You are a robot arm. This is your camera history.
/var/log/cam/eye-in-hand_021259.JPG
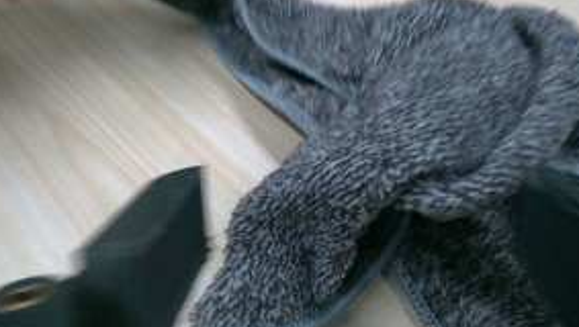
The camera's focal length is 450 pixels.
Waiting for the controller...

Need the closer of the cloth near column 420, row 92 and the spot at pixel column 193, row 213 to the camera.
the spot at pixel column 193, row 213
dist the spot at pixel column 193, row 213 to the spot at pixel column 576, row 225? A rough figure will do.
about 3 inches
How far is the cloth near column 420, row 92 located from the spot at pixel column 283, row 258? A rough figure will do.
about 2 inches
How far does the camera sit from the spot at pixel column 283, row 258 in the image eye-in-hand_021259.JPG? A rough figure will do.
about 5 inches
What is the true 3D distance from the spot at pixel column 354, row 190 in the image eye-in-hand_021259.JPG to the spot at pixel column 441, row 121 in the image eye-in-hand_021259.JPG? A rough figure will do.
about 1 inch
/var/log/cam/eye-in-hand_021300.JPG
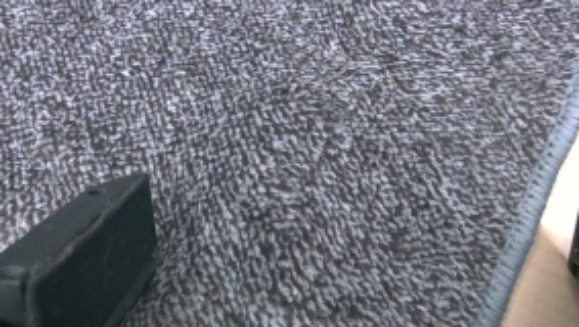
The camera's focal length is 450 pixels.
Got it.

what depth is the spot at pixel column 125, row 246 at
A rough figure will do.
about 3 inches
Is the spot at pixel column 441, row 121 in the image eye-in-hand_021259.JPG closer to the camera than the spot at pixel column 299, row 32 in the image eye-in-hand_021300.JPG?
yep
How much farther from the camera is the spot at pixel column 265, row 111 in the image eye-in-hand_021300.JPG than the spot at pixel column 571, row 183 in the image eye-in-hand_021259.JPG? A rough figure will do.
1 inch
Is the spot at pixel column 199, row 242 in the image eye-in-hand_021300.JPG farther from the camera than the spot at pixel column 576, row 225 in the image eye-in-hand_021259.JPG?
yep
